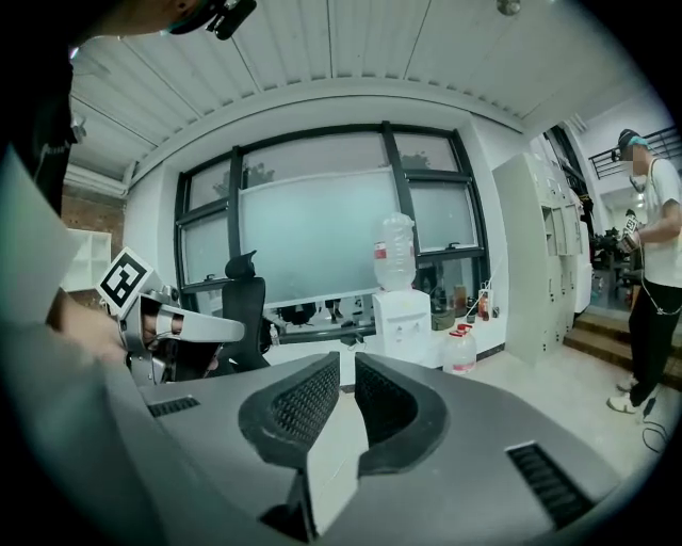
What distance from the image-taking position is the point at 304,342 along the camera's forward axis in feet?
4.81

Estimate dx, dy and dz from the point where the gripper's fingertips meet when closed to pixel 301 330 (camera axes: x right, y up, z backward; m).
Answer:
(-0.435, -0.533, -1.473)

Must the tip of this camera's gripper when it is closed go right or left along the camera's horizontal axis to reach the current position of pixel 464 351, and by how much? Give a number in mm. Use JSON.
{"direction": "right", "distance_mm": 895}

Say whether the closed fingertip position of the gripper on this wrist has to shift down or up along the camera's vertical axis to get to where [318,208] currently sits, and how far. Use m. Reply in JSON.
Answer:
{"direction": "up", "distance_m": 0.689}

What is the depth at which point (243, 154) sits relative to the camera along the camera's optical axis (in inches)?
57.45

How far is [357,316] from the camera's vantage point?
1.61m

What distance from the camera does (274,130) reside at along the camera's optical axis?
133.3cm

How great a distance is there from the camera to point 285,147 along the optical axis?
58.12 inches

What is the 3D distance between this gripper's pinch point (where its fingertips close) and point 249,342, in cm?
90.3

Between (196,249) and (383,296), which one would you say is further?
(196,249)

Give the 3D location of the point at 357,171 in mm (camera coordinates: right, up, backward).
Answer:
(140, 1054, -1494)

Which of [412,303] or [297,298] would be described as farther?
[297,298]

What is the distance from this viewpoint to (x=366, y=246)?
1538mm

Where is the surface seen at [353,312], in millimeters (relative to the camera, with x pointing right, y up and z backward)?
(95, -402, -1598)

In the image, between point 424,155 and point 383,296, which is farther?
point 424,155

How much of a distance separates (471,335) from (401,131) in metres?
2.23

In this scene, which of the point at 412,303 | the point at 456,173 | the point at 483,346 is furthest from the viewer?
the point at 456,173

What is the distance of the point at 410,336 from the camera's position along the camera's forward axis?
902 millimetres

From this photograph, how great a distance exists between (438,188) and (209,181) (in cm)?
268.5

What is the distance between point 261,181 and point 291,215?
1.844 feet

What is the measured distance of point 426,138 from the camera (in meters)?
1.51

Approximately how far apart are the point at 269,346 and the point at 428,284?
1726mm

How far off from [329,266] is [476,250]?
1606 millimetres

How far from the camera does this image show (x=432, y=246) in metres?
1.51

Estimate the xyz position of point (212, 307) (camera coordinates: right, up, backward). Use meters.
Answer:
(-1.534, -0.402, -1.555)

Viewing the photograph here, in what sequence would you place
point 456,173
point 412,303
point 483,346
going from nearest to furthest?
1. point 412,303
2. point 483,346
3. point 456,173

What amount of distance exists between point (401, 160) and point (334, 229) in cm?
109.9
